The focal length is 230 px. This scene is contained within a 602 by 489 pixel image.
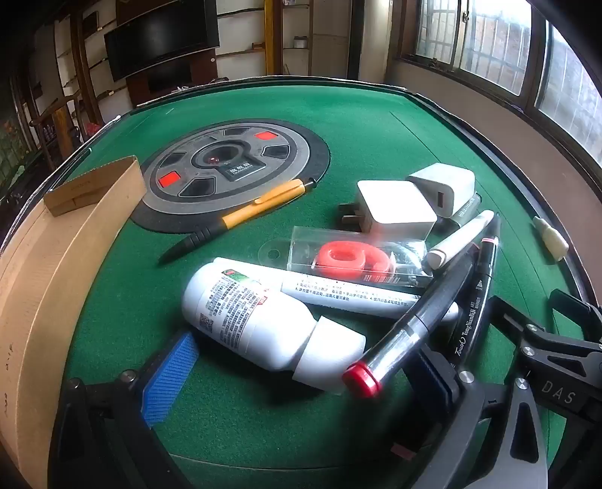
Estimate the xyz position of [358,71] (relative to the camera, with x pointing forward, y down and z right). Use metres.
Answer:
(1.358, -1.525, 0.498)

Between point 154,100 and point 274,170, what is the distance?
61.8 cm

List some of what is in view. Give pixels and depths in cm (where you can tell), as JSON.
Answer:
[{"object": "cardboard box", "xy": [56, 263]}, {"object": "bottle", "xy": [259, 324], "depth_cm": 8.1}]

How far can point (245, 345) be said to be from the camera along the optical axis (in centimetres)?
8.2

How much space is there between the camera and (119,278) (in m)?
0.130

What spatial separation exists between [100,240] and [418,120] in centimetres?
48.9

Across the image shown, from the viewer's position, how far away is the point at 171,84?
5.201 ft

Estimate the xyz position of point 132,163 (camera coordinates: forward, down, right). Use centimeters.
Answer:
(15.3, -8.5, -14.6)

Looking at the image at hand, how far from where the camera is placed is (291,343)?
8.1 cm

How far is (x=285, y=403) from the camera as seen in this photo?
92mm

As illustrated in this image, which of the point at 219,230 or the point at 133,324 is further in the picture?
the point at 219,230

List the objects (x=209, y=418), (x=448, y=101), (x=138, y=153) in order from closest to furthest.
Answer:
1. (x=209, y=418)
2. (x=138, y=153)
3. (x=448, y=101)

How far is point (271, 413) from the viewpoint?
89 millimetres

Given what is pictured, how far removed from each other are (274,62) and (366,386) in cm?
237.6

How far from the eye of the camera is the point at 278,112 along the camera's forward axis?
0.306m

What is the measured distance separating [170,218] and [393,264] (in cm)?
16.5

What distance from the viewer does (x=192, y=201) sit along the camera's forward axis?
175 millimetres

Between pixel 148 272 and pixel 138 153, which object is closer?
pixel 148 272
